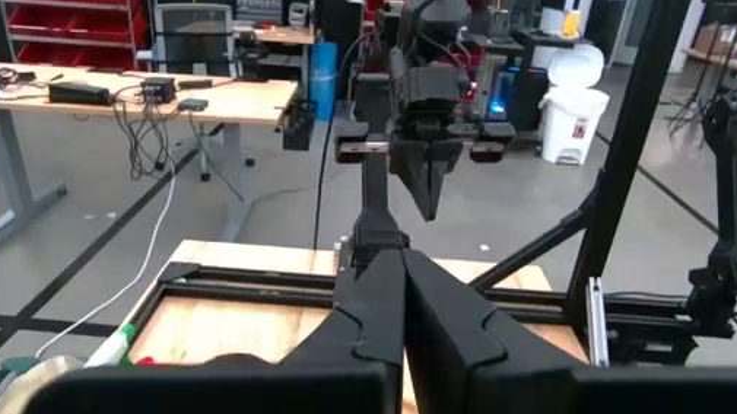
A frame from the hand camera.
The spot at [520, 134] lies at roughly 427 centimetres from the camera.
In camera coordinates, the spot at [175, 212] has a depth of 285 centimetres.
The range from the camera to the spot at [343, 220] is 294 centimetres.
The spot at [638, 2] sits 515 centimetres from the camera.
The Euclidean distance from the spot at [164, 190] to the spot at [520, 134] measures 302 centimetres.
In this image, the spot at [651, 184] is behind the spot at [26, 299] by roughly 171 centimetres.
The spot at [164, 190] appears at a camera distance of 308 centimetres.
